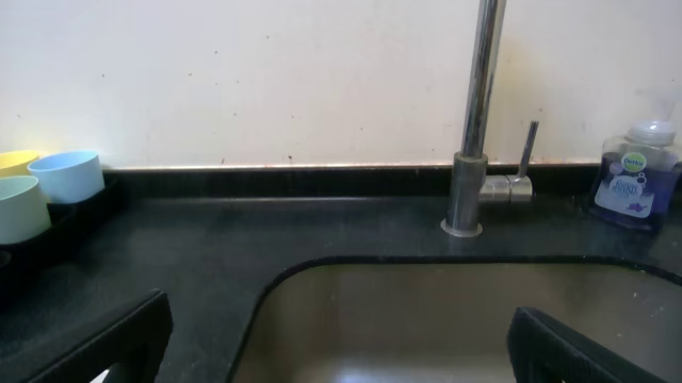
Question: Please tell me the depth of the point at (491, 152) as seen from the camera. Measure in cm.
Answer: 49.1 cm.

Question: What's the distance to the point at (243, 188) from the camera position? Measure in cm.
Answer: 51.0 cm.

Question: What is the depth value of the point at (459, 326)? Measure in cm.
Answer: 39.2 cm.

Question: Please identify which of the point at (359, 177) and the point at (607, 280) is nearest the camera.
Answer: The point at (607, 280).

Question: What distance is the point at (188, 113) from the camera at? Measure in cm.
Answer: 48.0 cm.

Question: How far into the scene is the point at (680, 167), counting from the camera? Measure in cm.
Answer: 39.6 cm.

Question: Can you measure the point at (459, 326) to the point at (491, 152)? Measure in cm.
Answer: 24.4 cm.

